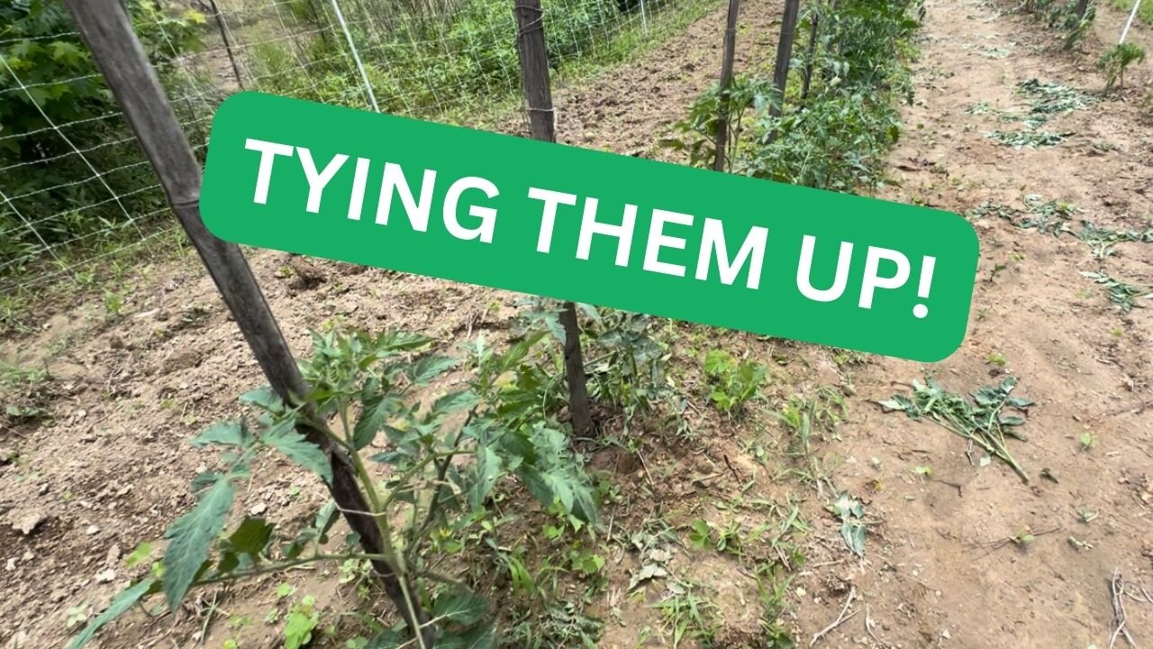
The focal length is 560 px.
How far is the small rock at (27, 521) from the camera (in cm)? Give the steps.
Edges: (16, 532), (41, 510)
Actual size: about 11.5 cm
Size in the image = sqrt((41 - 16)^2 + (532 - 510)^2) = 33 px
Depth = focal length * actual size / size in the image = 560 * 11.5 / 33 = 195.2 cm
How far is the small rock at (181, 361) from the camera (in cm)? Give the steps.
Edges: (161, 365), (201, 354)
Actual size: about 19.6 cm
Size in the image = sqrt((201 - 161)^2 + (365 - 354)^2) = 41 px
Depth = focal length * actual size / size in the image = 560 * 19.6 / 41 = 267.7 cm
